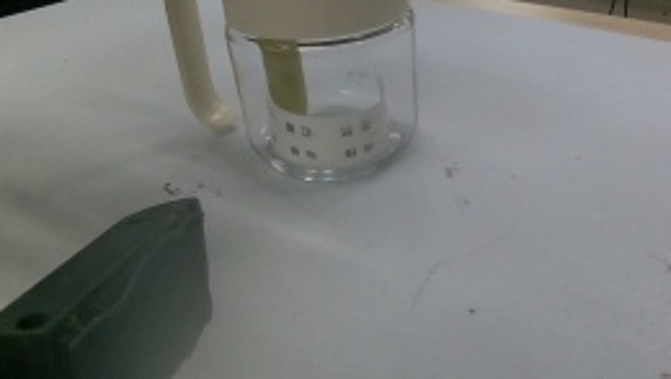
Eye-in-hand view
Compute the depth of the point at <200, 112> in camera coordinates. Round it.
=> 30 cm.
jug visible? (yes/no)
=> Yes.
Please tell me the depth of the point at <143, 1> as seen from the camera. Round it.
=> 55 cm.
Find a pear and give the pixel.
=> No pear visible.
